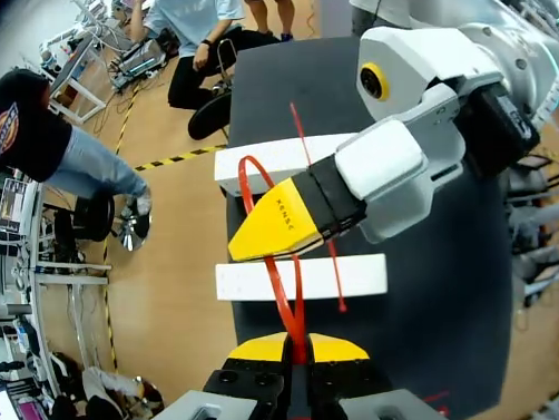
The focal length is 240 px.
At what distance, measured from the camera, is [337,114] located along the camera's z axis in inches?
20.94

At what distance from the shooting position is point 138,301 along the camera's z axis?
4.482ft

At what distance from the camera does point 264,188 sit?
1.600ft

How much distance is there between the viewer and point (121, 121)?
186.0 centimetres

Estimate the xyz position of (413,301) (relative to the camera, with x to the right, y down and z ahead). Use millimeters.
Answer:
(273, 184, 400)

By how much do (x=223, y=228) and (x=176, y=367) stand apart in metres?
0.99

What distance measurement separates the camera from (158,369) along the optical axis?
1224 mm

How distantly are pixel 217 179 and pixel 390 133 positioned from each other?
377mm

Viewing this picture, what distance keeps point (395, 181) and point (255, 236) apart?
64mm

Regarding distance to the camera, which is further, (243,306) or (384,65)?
(243,306)

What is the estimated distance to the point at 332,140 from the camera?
398 millimetres

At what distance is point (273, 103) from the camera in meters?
0.57

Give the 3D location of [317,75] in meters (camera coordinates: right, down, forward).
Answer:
(0.096, -0.378, 0.574)

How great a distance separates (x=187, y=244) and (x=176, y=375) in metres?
0.91

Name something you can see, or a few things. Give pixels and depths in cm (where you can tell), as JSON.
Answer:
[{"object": "looped red strap", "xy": [276, 285]}, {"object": "blocks", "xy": [276, 162], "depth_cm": 40.7}]

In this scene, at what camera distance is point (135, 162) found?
1.66m

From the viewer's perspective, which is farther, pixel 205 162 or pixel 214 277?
pixel 205 162

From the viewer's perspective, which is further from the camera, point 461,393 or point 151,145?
point 151,145
